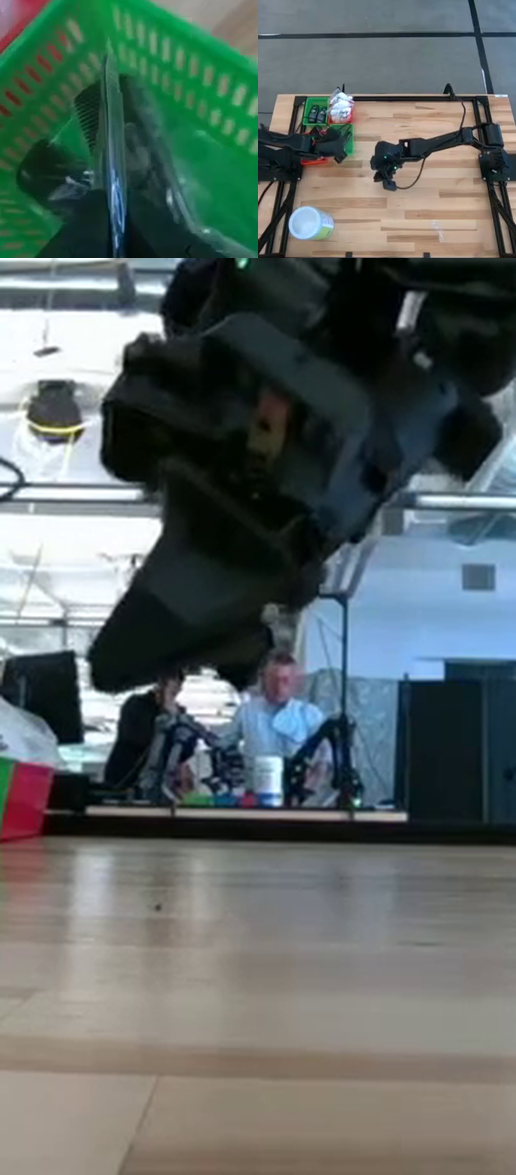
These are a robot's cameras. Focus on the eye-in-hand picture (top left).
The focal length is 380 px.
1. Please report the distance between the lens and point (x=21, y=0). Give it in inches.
7.2 in
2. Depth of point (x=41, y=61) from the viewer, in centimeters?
16.3 cm
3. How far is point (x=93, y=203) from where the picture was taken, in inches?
3.7 in
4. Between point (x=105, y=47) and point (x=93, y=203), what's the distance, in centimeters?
10.9 cm
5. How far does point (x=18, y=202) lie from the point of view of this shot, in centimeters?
18.4 cm
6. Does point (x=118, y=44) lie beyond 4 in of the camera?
yes
